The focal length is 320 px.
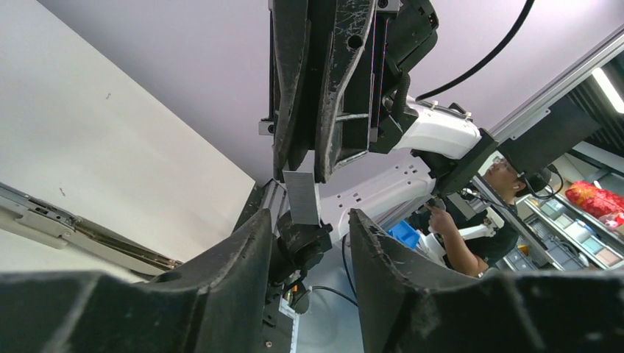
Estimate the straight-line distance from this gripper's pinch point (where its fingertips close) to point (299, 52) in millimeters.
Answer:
84

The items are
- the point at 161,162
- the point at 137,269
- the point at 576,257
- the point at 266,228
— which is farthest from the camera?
the point at 576,257

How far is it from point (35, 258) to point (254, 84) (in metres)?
0.526

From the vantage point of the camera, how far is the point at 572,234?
3.776 metres

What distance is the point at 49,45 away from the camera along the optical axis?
1.806 ft

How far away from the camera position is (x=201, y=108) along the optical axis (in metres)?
0.749

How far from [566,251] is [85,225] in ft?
15.696

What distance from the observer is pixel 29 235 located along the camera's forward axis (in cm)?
32.3

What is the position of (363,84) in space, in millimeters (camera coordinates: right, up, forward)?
(29, 55, 184)

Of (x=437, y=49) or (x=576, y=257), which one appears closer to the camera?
(x=437, y=49)

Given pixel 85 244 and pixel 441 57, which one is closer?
pixel 85 244

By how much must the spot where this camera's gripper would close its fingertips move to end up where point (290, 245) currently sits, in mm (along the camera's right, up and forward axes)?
(-34, -81, 321)

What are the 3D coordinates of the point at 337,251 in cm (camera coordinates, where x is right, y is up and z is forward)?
(5.8, -18.7, 81.7)

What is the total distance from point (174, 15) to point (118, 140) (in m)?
0.327

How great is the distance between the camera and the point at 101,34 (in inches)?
26.97

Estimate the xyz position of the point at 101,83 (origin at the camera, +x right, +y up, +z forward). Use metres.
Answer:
(-0.396, 0.178, 0.583)

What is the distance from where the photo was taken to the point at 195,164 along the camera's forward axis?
63.0 cm

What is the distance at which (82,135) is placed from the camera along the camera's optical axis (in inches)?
18.37

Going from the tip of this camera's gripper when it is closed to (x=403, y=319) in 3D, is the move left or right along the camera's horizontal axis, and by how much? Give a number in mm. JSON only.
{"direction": "right", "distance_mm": 18}

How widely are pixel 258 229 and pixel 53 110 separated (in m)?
0.514

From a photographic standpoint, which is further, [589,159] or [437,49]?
[589,159]

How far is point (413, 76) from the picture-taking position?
702 millimetres

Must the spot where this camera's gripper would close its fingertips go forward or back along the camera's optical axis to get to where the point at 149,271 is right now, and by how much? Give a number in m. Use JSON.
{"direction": "forward", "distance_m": 0.231}

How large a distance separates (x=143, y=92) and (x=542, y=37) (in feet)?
2.812

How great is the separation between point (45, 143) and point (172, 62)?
1.208 ft

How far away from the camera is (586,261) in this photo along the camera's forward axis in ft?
11.692

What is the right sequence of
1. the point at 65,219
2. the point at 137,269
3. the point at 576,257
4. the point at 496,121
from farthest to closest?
the point at 576,257
the point at 496,121
the point at 137,269
the point at 65,219
